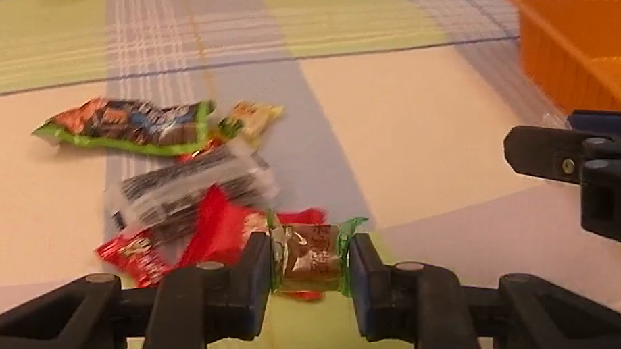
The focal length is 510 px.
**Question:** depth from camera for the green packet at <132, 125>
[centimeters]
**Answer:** 28.5 centimeters

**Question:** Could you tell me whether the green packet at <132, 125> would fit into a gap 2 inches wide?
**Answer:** yes

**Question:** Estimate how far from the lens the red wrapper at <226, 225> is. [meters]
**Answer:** 0.225 meters

